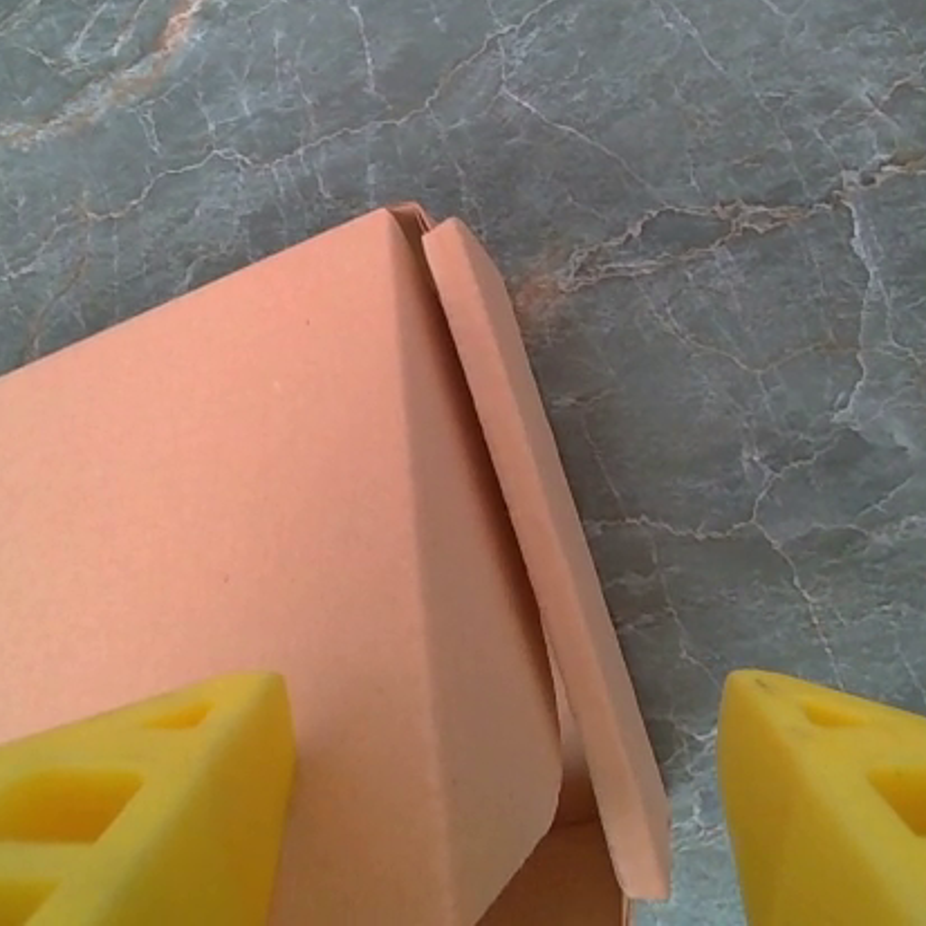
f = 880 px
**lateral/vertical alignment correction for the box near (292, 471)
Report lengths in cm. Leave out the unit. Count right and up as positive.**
(-2.9, +0.9)

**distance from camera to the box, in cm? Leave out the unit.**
11.9

